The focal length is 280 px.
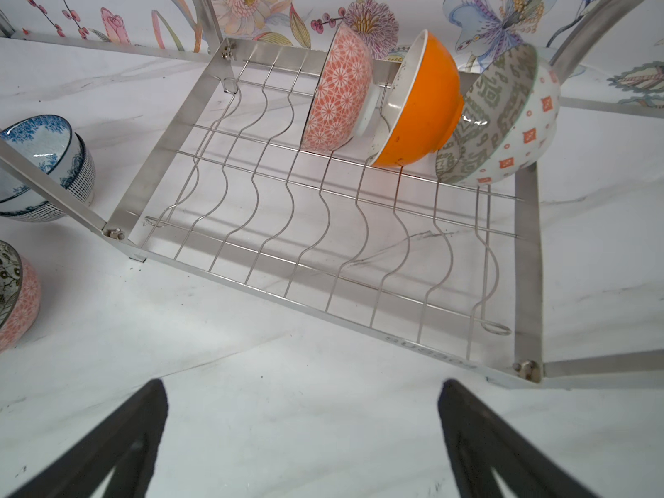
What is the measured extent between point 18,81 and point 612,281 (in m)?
0.850

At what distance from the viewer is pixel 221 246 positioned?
29.5 cm

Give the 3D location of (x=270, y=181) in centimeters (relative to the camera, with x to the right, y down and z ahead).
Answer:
(-7.6, -7.6, 32.8)

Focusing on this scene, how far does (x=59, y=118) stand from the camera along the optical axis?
0.277 m

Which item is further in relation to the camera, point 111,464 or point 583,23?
point 583,23

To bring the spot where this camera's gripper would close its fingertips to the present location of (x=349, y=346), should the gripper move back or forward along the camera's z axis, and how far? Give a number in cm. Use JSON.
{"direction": "forward", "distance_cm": 17.4}

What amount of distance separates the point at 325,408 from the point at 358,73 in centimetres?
27.5

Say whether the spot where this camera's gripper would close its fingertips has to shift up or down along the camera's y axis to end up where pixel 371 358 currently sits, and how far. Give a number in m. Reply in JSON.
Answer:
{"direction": "down", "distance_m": 0.047}

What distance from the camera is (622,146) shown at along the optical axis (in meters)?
0.371

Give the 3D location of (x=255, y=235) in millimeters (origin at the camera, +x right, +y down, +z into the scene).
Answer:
(-88, -15, 305)

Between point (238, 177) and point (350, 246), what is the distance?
0.524 ft

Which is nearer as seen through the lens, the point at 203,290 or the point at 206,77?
the point at 203,290

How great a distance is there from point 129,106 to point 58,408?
0.372 meters

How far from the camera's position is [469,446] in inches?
3.47

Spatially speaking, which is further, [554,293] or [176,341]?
[554,293]

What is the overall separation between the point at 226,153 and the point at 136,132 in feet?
0.473

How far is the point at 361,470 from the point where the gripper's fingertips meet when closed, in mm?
187

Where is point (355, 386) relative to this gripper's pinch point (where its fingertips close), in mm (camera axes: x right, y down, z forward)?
(30, 67, 161)

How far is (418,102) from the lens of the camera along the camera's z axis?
0.228 m

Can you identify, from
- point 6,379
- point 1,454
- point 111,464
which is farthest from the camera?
point 6,379

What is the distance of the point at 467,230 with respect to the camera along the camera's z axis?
318 mm

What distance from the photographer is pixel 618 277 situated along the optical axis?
1.009 feet

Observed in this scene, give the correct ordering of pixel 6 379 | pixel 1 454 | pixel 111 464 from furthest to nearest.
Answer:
pixel 6 379 > pixel 1 454 > pixel 111 464

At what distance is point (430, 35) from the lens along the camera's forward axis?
232 mm

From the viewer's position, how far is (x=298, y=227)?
1.016ft

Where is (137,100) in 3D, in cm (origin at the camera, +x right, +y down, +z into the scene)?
(-29.5, -21.0, 38.3)

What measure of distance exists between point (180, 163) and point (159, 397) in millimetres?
328
